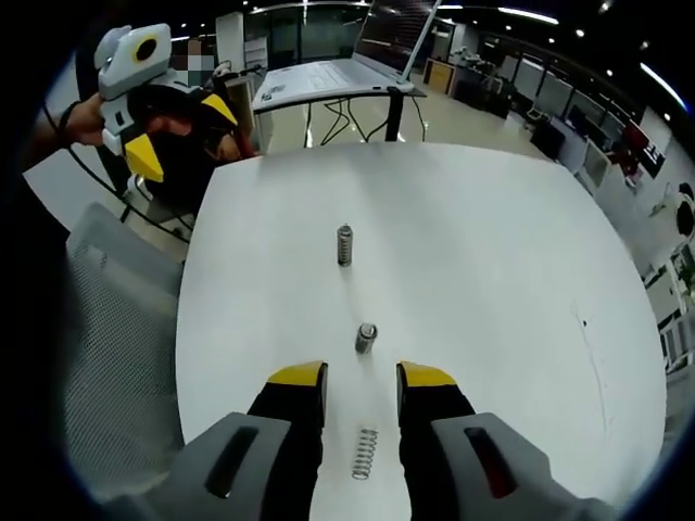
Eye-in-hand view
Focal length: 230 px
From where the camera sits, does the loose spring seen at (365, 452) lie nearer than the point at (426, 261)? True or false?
true

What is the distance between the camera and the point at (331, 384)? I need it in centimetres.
The camera is 19.6cm from the point at (331, 384).

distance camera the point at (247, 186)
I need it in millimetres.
The depth is 351mm.

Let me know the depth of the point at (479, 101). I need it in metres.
Its depth is about 3.101m.

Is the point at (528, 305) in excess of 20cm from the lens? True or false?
true

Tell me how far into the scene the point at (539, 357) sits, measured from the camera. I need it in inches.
Its depth is about 8.2in.

